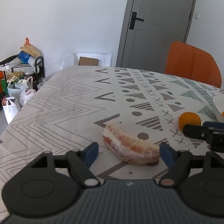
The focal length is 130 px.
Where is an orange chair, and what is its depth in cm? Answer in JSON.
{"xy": [192, 63], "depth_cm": 73.5}
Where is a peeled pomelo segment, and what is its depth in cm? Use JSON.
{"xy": [131, 147], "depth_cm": 14.7}
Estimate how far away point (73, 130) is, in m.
0.176
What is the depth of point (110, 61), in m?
1.501
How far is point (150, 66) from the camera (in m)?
1.627
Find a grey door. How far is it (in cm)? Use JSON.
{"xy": [157, 30], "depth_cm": 134.6}
